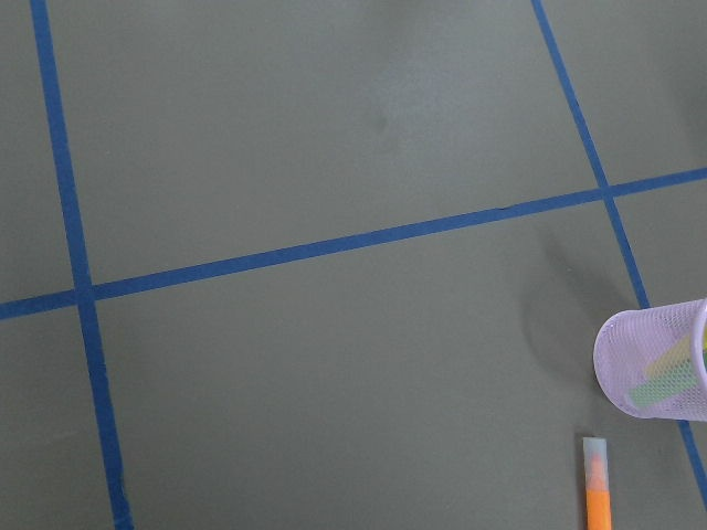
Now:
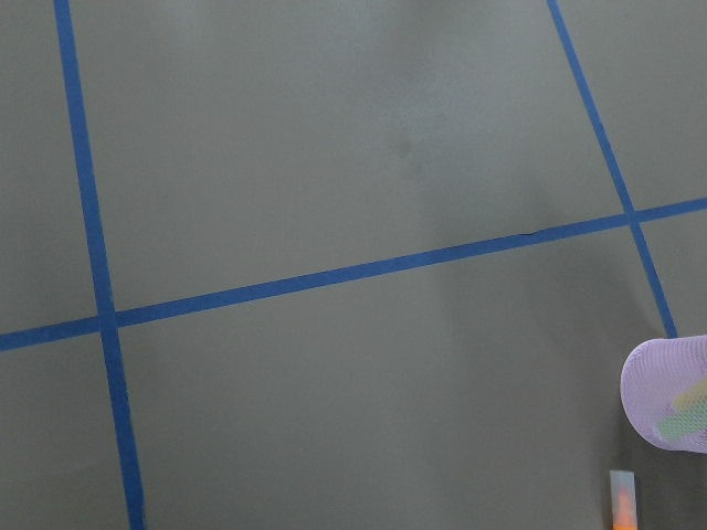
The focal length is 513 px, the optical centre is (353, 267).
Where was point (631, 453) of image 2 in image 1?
[604, 420]
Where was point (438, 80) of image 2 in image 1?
[414, 56]
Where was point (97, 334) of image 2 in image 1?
[74, 307]
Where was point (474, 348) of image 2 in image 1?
[450, 320]
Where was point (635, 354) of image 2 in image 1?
[608, 325]
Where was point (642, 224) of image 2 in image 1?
[616, 199]
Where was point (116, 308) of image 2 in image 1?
[93, 282]
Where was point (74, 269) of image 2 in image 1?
[50, 244]
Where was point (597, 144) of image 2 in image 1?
[572, 119]
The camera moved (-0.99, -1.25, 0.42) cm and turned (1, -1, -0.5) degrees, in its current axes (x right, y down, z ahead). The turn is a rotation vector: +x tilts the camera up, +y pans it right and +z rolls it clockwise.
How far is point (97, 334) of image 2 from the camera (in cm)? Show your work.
Match in image 1: (74, 307)
Lens distortion: small
With the camera's turn undone = (74, 307) rotated by (-1, 1, 0.5) degrees = (85, 313)
Parallax in y = 313 - 334 = -21 px
Pixels from centre = 313 - 267 = 46 px
Depth = (focal length * move down - pixels from centre * move ahead) / parallax = (513 * (-1.25) - 46 * 0.42) / (-21) = (-641.25 - 19.32) / (-21) = -660.57 / (-21) = 31.5 cm
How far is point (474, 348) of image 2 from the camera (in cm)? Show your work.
Match in image 1: (450, 320)
Lens distortion: small
With the camera's turn undone = (450, 320) rotated by (-1, 1, 0.5) degrees = (459, 330)
Parallax in y = 330 - 348 = -18 px
Pixels from centre = 330 - 267 = 63 px
Depth = (focal length * move down - pixels from centre * move ahead) / parallax = (513 * (-1.25) - 63 * 0.42) / (-18) = (-641.25 - 26.46) / (-18) = -667.71 / (-18) = 37.1 cm
